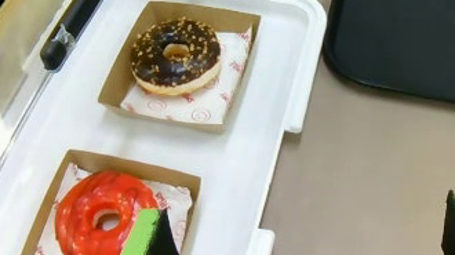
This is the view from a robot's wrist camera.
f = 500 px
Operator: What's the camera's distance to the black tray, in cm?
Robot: Around 58.0 cm.
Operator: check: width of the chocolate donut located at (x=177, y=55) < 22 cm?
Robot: Yes.
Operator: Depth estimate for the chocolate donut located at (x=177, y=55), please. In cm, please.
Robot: Around 49.2 cm.
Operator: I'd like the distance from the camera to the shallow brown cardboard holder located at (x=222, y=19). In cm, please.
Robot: Around 54.0 cm.
